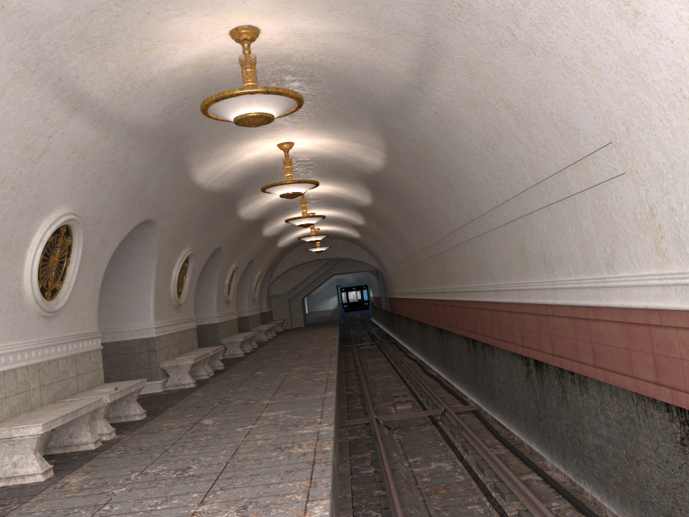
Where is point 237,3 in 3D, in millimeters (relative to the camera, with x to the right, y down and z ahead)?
(-955, -2274, 5887)

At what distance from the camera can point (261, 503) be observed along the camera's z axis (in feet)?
14.6

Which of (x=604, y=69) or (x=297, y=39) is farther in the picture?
(x=297, y=39)

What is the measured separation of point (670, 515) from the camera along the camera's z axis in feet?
16.7

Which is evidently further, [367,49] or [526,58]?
[367,49]

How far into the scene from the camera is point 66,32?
5.28 meters

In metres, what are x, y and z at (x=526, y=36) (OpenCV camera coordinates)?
(1.32, -1.61, 4.78)

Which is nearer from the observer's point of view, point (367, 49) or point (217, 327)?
point (367, 49)

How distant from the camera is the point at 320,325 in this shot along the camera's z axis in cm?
3207

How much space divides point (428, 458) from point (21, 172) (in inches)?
256

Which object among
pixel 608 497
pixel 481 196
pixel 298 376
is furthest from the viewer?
pixel 298 376

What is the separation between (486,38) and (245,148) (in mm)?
6359

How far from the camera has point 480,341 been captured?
11078 mm

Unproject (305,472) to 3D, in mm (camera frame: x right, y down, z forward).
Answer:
(-302, 1650, 5128)

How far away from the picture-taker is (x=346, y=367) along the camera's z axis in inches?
853

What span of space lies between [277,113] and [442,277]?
842cm

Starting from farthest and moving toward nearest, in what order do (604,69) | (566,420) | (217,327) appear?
(217,327) → (566,420) → (604,69)

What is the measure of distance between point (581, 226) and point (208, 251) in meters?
10.9

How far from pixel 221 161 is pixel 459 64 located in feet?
19.5

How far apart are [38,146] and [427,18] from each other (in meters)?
3.78

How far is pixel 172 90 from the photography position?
24.3 feet

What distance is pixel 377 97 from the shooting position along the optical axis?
26.7 ft

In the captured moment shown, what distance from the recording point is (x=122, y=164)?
8.19 metres
